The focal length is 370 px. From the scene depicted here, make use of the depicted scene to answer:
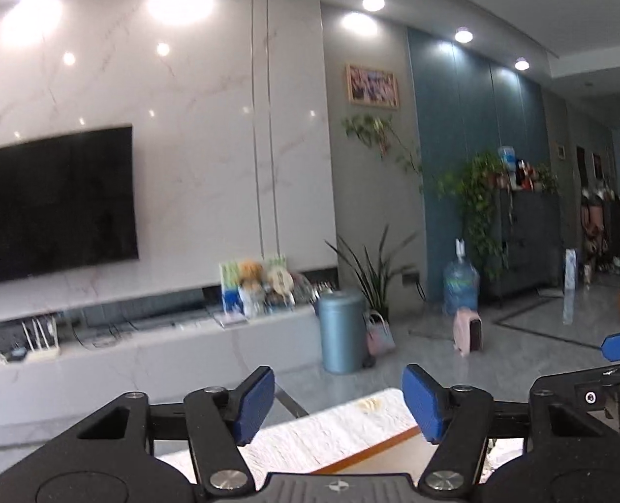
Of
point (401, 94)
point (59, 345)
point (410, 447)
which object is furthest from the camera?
point (401, 94)

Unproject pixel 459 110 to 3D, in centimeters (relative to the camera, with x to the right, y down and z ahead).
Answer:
(120.4, -119.7, 272.4)

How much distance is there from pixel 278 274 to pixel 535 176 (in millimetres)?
2500

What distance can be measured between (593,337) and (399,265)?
1.397 m

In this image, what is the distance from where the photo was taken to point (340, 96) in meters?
2.276

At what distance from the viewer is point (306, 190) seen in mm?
2175

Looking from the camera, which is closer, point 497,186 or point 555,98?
point 497,186

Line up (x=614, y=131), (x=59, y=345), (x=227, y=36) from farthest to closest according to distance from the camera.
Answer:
(x=614, y=131)
(x=227, y=36)
(x=59, y=345)

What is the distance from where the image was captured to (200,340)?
5.532 feet

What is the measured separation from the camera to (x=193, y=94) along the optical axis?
186.6 cm

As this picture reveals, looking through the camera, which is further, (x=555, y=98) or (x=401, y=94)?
(x=555, y=98)

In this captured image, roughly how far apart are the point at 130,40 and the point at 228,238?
4.373 ft

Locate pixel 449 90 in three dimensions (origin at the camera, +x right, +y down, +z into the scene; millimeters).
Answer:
(1116, -1361, 2692)

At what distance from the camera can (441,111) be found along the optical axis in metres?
2.640

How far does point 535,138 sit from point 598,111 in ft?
6.295

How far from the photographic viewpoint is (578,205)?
3.646 meters

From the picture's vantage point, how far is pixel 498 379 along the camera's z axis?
1466mm

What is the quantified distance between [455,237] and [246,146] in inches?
65.58

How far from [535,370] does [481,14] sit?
2956 millimetres

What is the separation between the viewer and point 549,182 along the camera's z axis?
2.875 meters

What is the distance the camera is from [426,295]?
2.594 m

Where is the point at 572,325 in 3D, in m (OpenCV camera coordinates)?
(1.724, 0.454, 1.955)

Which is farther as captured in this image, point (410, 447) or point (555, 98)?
point (555, 98)
